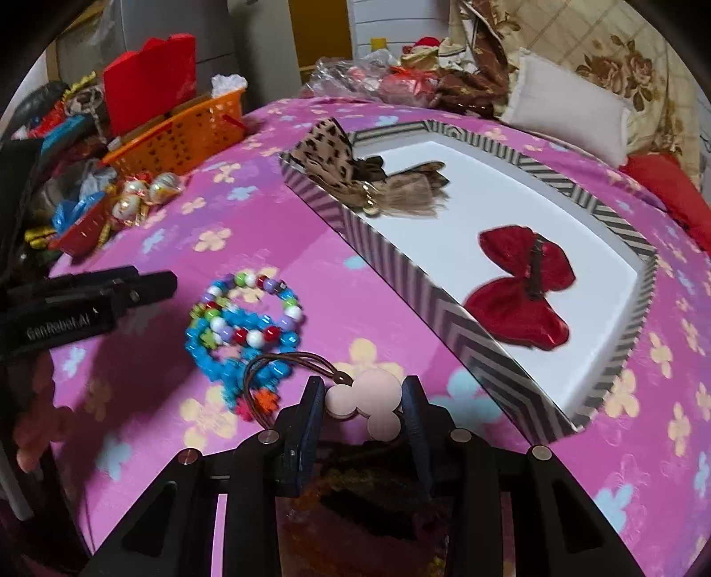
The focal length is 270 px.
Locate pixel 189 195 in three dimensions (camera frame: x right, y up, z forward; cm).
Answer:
(-24.1, 17.3, 31.1)

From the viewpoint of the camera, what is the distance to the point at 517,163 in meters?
0.233

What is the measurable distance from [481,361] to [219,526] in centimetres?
15.1

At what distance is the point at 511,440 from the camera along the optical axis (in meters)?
0.107

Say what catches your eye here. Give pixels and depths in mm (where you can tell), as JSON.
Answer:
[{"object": "red bow", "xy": [520, 284], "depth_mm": 141}, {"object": "leopard bow", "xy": [338, 160], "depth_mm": 191}, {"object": "striped tray", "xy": [402, 271], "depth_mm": 140}, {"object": "pink mouse-shaped hair tie", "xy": [367, 406]}]

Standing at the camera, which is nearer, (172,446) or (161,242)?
(172,446)

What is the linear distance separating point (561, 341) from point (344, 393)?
0.405 feet

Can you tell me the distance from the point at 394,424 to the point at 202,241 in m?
0.235

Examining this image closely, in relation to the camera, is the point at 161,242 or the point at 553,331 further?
the point at 161,242

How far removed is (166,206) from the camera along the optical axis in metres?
0.306

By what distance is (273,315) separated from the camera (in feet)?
0.543

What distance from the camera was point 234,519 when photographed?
4.2 cm

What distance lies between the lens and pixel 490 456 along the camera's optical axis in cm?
6.2

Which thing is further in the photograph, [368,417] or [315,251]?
[315,251]

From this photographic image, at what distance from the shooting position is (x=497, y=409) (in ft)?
0.387

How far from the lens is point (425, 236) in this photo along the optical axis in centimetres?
19.5

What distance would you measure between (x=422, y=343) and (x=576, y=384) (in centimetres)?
9.6

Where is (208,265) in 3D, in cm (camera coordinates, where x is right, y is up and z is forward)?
(-12.7, 4.3, 20.5)
